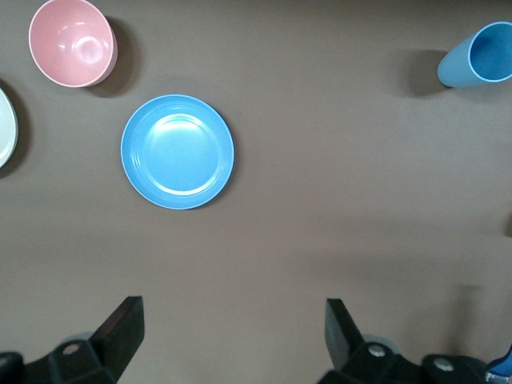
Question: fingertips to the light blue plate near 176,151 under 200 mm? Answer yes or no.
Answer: No

